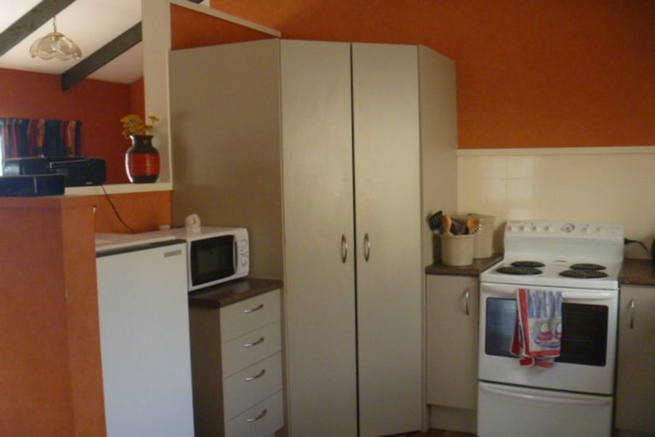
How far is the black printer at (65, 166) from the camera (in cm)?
279.1
